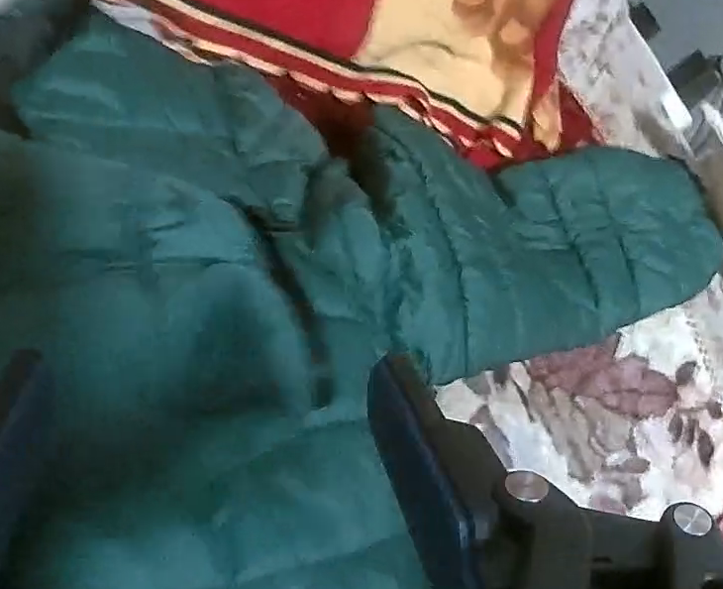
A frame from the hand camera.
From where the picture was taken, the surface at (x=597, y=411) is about 17.6 inches away.
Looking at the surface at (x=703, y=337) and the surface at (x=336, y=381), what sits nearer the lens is the surface at (x=336, y=381).
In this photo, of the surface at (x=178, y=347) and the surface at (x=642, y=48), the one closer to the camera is the surface at (x=178, y=347).
